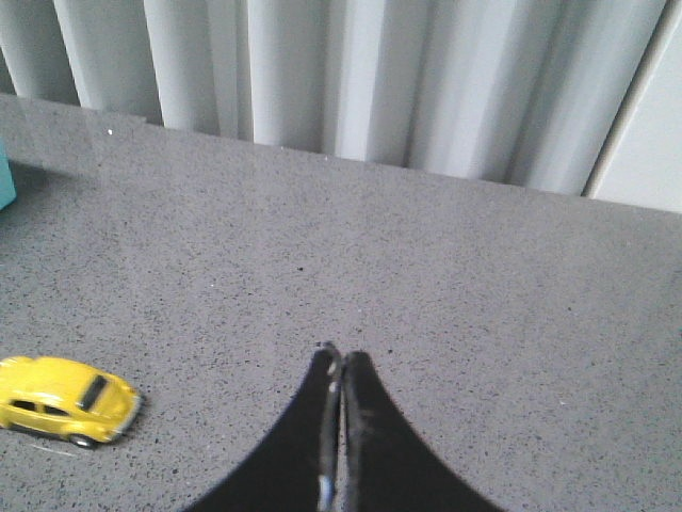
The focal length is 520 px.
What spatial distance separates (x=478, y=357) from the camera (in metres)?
0.43

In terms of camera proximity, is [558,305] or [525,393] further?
[558,305]

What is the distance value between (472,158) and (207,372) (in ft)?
1.34

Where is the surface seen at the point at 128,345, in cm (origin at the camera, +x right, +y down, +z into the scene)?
(-17.3, 8.0, 41.9)

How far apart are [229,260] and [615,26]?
44.4 centimetres

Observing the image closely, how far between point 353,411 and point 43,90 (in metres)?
0.80

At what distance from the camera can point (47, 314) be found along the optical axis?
436 mm

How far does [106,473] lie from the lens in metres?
0.34

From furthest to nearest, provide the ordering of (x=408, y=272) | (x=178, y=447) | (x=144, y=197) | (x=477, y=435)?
1. (x=144, y=197)
2. (x=408, y=272)
3. (x=477, y=435)
4. (x=178, y=447)

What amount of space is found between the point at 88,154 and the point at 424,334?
451 millimetres

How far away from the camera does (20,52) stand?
0.69 m

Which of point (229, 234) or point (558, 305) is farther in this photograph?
point (229, 234)

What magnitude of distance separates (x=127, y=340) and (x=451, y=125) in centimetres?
43.6

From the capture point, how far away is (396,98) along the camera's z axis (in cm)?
63.3

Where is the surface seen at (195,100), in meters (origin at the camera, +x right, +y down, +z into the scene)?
(-0.193, -0.185, 0.675)

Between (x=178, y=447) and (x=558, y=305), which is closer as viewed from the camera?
(x=178, y=447)

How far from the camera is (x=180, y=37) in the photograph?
620 millimetres

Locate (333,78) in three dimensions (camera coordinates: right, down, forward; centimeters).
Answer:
(-1.5, -20.4, 64.1)

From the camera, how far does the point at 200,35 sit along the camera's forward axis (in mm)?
628

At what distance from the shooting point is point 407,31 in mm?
582

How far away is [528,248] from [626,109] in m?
0.18

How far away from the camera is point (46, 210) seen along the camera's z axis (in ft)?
1.77

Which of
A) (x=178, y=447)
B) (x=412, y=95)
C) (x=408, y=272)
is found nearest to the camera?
(x=178, y=447)
